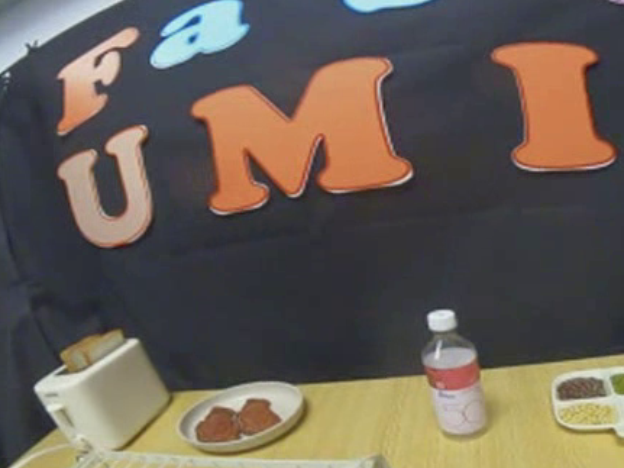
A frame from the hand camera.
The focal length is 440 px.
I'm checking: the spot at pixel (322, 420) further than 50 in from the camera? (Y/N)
N.
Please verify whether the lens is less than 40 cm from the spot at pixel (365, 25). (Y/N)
N.
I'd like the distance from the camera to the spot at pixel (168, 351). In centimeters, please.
The depth is 92.0 cm.
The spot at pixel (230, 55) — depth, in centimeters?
That's 80.9 cm.
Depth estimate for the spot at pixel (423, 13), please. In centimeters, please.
The camera is 68.7 cm from the spot at pixel (423, 13).
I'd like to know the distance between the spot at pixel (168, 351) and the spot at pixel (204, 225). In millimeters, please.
Around 292 mm.
